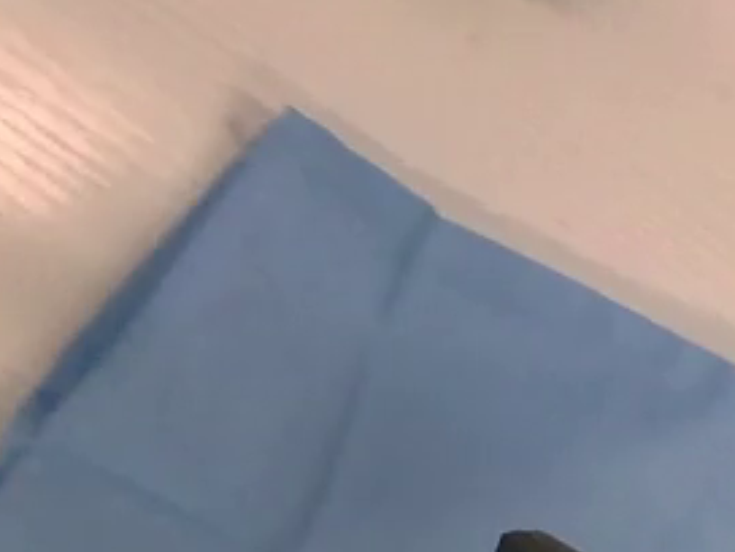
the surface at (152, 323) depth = 279mm
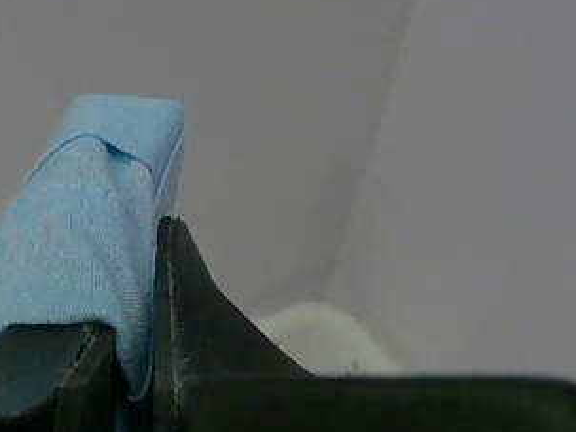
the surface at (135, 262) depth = 114mm
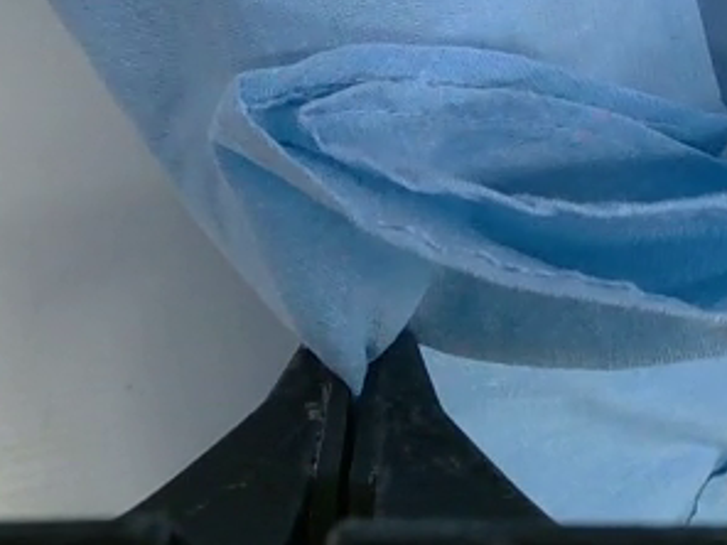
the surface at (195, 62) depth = 172mm
